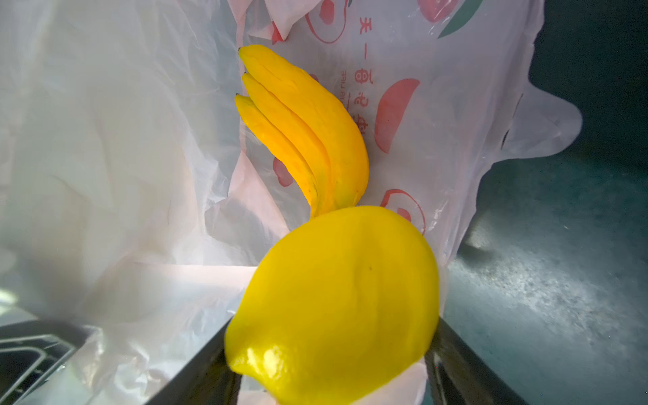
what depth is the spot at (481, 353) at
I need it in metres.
Approx. 0.179m.
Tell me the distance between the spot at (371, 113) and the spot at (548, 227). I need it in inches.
Approx. 5.4in.
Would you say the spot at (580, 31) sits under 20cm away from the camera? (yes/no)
Yes.
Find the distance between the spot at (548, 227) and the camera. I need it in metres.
Approx. 0.136m.
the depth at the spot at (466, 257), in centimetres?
Approx. 17.4cm.
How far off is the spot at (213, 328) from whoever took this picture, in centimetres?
Approx. 30.8cm.
